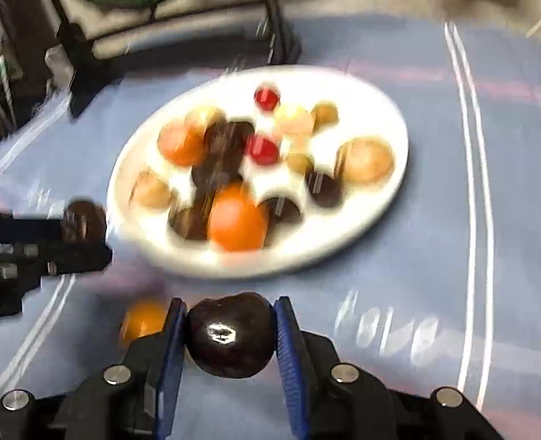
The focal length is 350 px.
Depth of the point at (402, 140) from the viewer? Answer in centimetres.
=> 25.5 cm
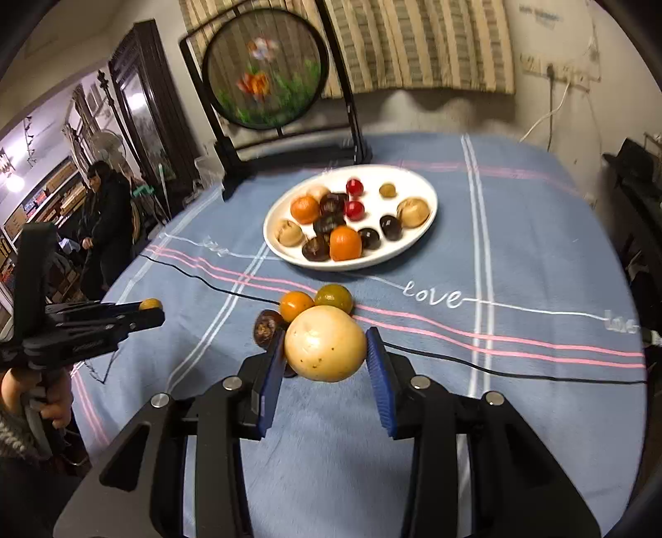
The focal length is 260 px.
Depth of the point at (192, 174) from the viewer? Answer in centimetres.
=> 144.9 cm
